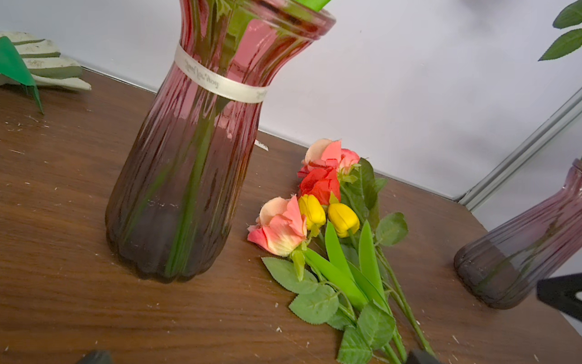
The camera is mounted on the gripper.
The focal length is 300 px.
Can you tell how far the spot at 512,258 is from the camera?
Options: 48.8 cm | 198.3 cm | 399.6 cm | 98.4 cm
48.8 cm
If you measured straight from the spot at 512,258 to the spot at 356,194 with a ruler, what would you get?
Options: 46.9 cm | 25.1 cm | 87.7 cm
25.1 cm
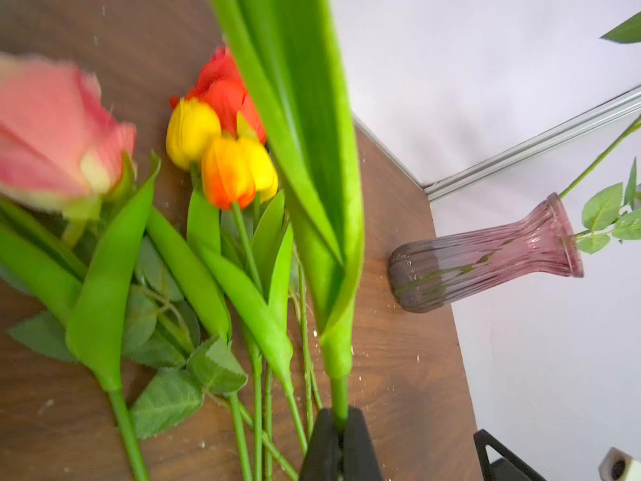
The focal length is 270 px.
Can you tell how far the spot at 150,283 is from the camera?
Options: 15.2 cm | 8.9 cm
15.2 cm
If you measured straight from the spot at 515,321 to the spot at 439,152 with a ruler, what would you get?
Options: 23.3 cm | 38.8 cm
38.8 cm
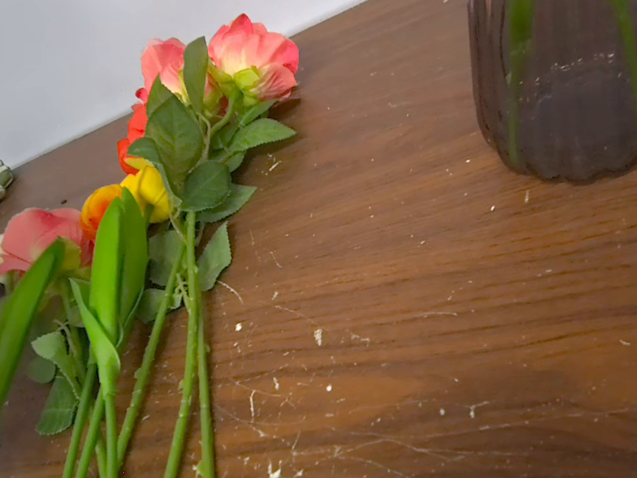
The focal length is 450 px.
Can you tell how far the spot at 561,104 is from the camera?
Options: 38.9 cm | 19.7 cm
19.7 cm
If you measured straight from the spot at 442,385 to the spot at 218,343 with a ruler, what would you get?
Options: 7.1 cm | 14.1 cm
14.1 cm
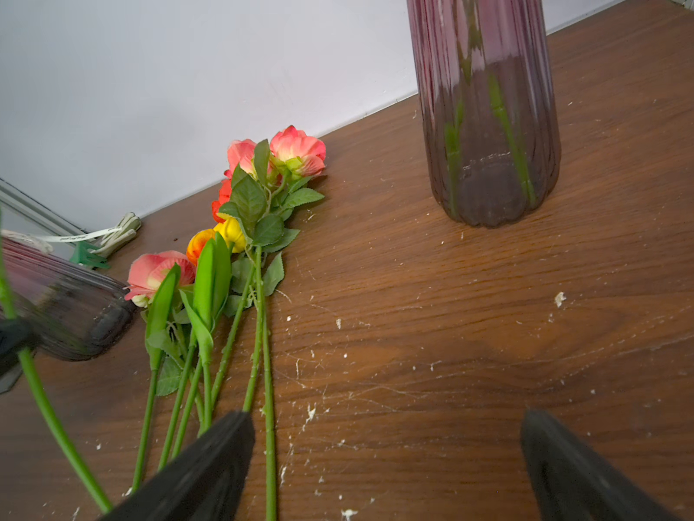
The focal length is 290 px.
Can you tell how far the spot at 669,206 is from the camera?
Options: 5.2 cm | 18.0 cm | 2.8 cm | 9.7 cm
18.0 cm
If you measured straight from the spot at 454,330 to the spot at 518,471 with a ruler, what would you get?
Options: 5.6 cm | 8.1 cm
8.1 cm
